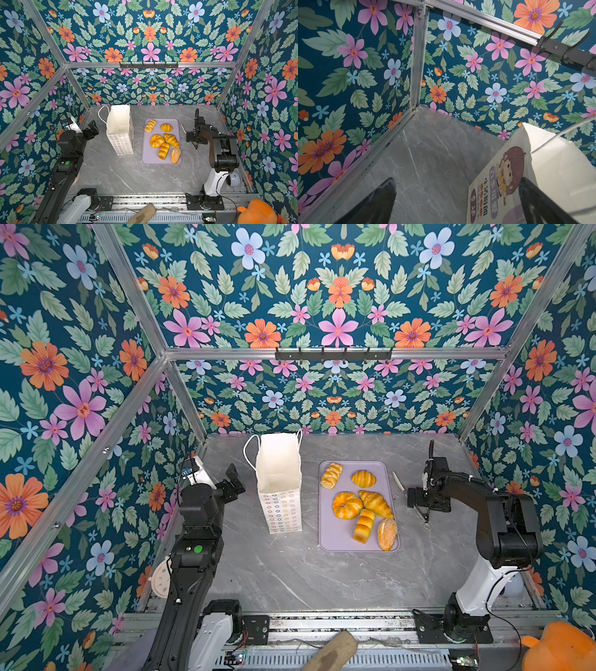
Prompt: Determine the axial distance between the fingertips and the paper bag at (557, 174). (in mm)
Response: 103 millimetres.

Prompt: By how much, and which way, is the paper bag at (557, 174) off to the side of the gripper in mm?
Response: 197 millimetres to the right.

